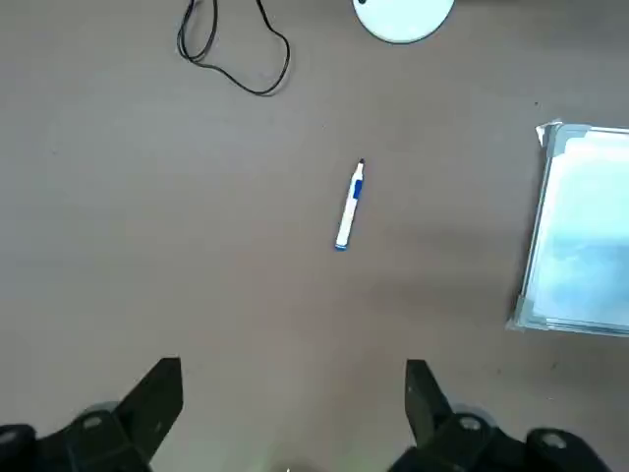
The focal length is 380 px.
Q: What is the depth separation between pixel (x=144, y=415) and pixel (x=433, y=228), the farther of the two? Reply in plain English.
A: 45.4 centimeters farther.
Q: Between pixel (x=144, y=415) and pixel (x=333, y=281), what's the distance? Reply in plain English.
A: They're about 48.2 centimeters apart.
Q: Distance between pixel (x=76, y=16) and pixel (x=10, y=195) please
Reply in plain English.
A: Roughly 29.3 centimeters in a straight line.
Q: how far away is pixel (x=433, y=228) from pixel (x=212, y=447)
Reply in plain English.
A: About 51.8 centimeters, straight-line.
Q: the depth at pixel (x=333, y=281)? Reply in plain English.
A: Its depth is about 58.7 centimeters.
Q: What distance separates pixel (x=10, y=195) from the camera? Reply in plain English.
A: Approximately 59.9 centimeters.
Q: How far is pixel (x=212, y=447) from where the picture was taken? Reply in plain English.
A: It's roughly 64.6 centimeters from the lens.
